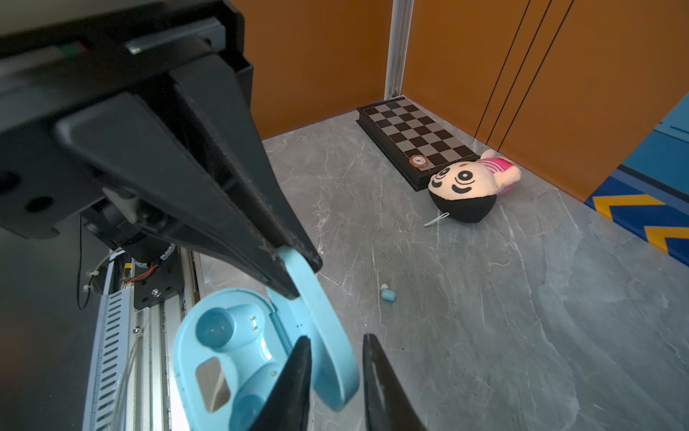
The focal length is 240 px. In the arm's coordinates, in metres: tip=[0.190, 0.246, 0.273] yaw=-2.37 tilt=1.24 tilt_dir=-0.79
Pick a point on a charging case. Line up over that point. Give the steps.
Charging case: at (230, 347)
Spot straight below the gripper: (334, 346)
Gap right in the image ≈ -0.040 m
Gap up in the image ≈ 0.000 m
Image right, in the arm's axes = (cos(yaw), sin(yaw)) = (cos(-2.37), sin(-2.37)) = (-0.717, -0.697)
Image up, in the arm's axes = (-sin(yaw), cos(yaw)) = (0.697, -0.717)
Move = gap right × image right + gap up × image up = -0.040 × (-0.717, -0.697) + 0.000 × (0.697, -0.717) = (0.029, 0.028) m
New position = tip + move = (0.190, 0.246) + (0.029, 0.028) = (0.219, 0.274) m
Length of the move = √(0.029² + 0.028²) = 0.040 m
Lined up before moving (within 0.02 m)? 0.040 ≥ 0.02, so no
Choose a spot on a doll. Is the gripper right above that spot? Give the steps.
Doll: at (465, 187)
Spot straight below the gripper: (334, 346)
Gap right in the image ≈ 0.215 m
Gap up in the image ≈ 0.272 m
Image right, in the arm's axes = (cos(yaw), sin(yaw)) = (cos(-2.37), sin(-2.37)) = (-0.717, -0.697)
Image up, in the arm's axes = (-sin(yaw), cos(yaw)) = (0.697, -0.717)
Move = gap right × image right + gap up × image up = 0.215 × (-0.717, -0.697) + 0.272 × (0.697, -0.717) = (0.035, -0.345) m
New position = tip + move = (0.190, 0.246) + (0.035, -0.345) = (0.225, -0.099) m
Length of the move = √(0.035² + (-0.345)²) = 0.347 m
Lined up (within 0.02 m)? 0.347 ≥ 0.02, so no
